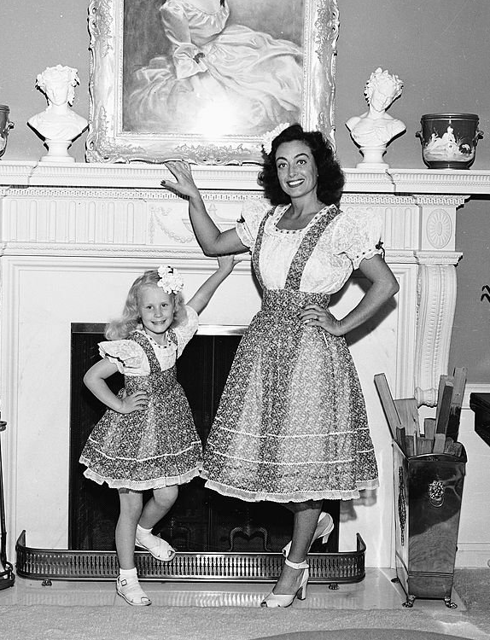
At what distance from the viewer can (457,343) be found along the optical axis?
12.7 feet

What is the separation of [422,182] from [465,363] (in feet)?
2.56

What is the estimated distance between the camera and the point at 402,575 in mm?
3580

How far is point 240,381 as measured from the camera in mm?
3229

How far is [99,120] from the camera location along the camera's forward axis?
11.8 ft

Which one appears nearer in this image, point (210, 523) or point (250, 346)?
point (250, 346)

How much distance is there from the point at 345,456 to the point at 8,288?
4.67 ft

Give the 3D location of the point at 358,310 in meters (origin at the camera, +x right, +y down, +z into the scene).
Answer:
(0.37, -0.03, 3.21)

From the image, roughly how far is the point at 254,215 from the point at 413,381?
926mm

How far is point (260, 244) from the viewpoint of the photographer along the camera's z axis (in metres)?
3.28

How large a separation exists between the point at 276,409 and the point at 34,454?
3.54ft

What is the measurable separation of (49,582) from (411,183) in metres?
1.95

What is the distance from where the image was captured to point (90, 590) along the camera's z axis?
11.5ft

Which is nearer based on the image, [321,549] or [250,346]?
[250,346]

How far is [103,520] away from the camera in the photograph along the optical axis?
382cm

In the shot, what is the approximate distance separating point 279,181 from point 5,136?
3.37 ft

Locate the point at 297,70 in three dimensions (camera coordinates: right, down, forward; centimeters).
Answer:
(20, -94, 363)

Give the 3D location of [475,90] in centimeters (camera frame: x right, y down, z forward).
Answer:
(88, -88, 371)

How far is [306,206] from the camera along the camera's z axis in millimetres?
3267

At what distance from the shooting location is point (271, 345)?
3.21 meters
